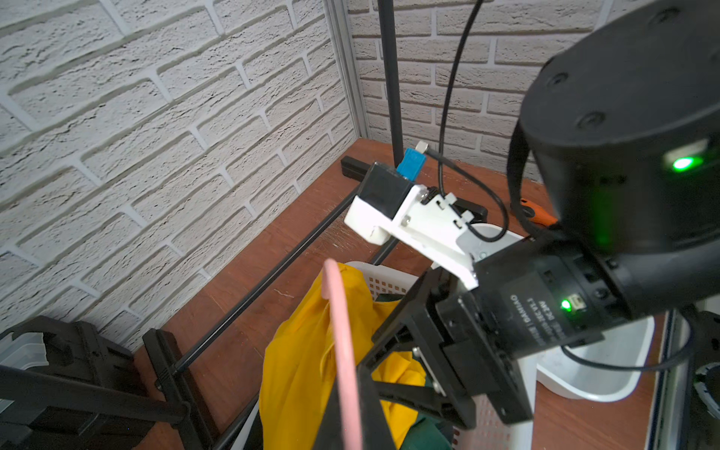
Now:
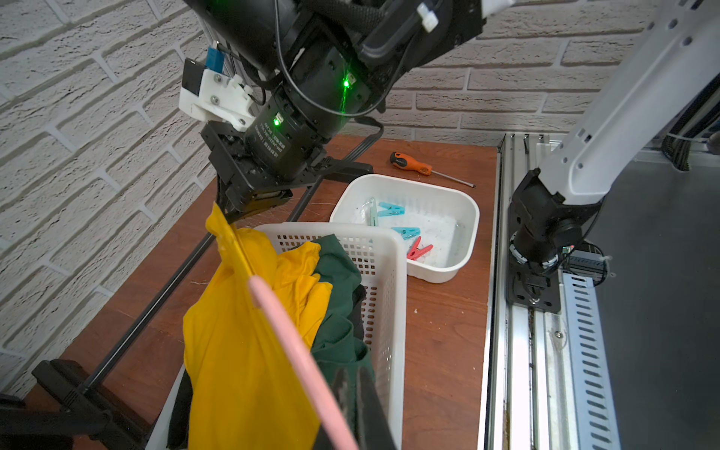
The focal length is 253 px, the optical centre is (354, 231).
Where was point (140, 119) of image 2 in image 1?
[260, 123]
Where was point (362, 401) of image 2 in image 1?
on the gripper
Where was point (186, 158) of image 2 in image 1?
[291, 161]
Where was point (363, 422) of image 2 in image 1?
on the gripper
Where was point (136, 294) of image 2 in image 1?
[228, 285]
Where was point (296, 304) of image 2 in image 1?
hidden
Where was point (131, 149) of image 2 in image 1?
[248, 150]
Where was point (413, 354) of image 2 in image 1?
out of view
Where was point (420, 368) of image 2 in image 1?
out of view
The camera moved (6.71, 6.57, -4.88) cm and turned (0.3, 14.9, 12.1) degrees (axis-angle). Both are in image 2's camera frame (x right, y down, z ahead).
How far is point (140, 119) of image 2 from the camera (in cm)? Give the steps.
In image 1: (260, 123)
Lens distortion: small
Corrected for the turn = (260, 123) rotated by (-0.3, -14.9, -12.1) degrees = (150, 141)
Parallax in y = 141 - 119 = 22 px
Pixels from centre = 141 - 231 = -90 px
Depth = (focal length * move down - pixels from centre * move ahead) / parallax = (253 * 6.57 - (-90) * (-4.88)) / 22 = (1662.21 - 439.2) / 22 = 1223.01 / 22 = 55.6 cm
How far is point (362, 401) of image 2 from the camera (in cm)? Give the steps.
In image 1: it moves with the camera, so can't triangulate
Depth by eye: about 7.5 cm
